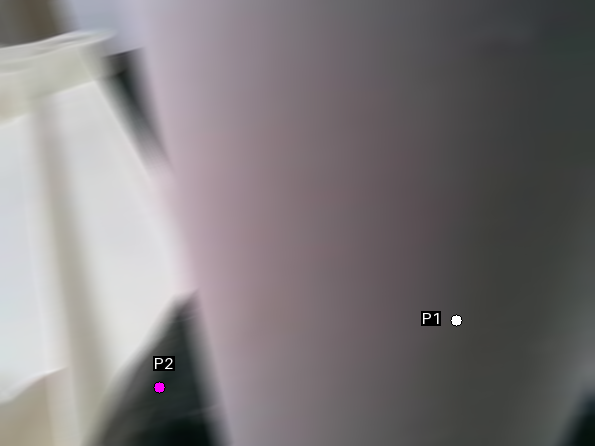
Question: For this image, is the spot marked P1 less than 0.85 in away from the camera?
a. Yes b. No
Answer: b

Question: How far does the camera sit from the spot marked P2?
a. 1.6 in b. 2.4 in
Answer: b

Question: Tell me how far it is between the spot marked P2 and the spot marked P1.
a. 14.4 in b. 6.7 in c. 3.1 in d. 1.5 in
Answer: d

